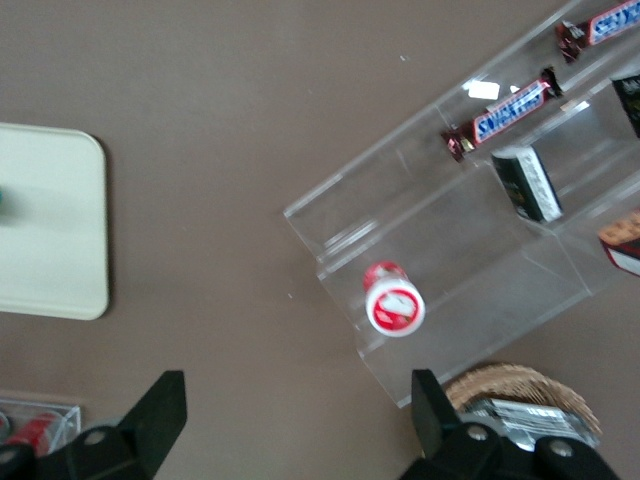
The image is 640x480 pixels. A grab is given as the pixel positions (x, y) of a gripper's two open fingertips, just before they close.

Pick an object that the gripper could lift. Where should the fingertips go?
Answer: [[493, 94], [509, 129]]

